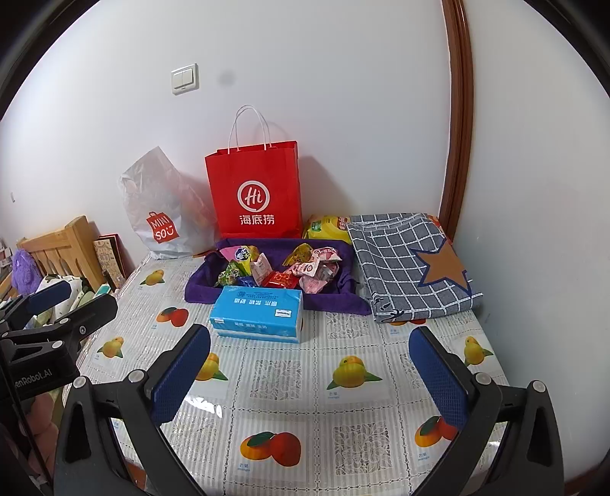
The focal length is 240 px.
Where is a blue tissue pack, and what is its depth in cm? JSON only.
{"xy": [265, 314], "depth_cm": 37.3}
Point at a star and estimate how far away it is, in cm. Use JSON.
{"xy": [443, 264], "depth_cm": 49.5}
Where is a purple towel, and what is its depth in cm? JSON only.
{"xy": [337, 297], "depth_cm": 43.4}
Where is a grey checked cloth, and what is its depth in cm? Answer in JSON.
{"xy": [388, 242], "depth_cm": 58.7}
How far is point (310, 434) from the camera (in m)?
0.258
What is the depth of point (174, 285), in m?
0.517
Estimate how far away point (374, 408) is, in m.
0.284
